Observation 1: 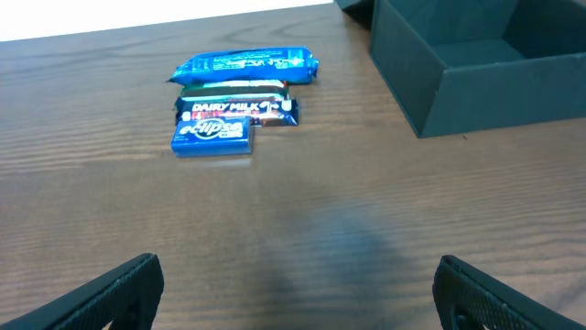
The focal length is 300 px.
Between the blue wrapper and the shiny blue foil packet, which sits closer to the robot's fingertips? blue wrapper
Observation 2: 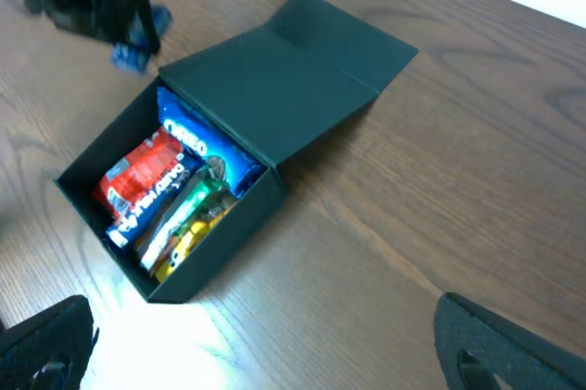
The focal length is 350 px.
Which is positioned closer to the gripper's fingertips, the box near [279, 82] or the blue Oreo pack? blue Oreo pack
